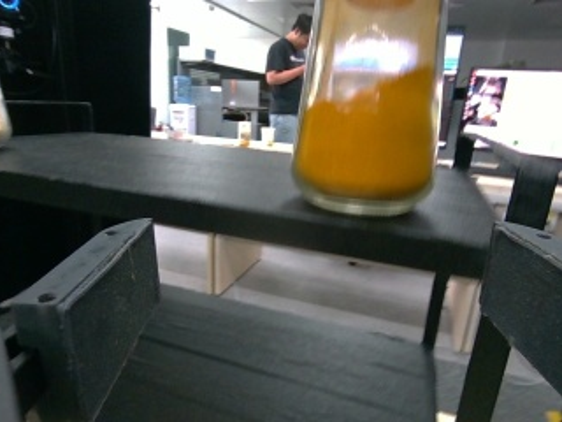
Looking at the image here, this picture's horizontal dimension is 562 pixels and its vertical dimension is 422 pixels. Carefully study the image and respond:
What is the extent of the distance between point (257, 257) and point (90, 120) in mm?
1903

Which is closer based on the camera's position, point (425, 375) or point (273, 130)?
point (425, 375)

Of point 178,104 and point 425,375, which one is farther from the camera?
point 178,104

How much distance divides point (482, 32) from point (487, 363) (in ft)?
16.562

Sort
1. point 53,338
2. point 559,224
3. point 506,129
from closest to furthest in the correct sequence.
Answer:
1. point 53,338
2. point 559,224
3. point 506,129

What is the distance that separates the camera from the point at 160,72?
4.693 metres

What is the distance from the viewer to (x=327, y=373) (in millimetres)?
279

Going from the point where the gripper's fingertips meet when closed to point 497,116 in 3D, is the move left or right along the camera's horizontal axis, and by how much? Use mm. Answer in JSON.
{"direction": "right", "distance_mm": 926}

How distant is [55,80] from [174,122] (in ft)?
11.849

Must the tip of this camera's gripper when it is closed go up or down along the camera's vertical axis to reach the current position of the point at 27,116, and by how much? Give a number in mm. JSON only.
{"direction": "up", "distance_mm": 91}

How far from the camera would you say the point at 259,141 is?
6.623 ft

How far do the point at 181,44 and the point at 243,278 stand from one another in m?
3.821

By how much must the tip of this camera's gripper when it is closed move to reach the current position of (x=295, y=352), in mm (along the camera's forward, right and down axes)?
(188, 2, 105)

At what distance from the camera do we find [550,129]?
5.035 feet

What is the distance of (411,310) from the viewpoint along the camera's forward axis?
178.6cm

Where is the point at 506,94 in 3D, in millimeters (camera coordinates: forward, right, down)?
(1599, 953, -493)

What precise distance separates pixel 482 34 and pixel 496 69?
332.0 centimetres

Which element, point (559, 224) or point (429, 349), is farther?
point (559, 224)

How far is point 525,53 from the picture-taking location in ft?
13.910

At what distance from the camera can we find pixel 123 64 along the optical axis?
1.290 meters

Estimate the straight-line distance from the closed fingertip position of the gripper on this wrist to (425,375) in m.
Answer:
0.228

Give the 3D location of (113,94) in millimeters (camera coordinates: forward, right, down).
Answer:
(1333, -585, -408)

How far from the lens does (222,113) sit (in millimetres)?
5199

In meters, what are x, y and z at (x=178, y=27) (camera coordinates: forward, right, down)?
(4.705, -1.265, -2.266)

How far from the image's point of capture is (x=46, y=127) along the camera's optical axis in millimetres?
358

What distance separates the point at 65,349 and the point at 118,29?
1.444 meters

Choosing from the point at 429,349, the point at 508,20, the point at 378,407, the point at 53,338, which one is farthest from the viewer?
the point at 508,20
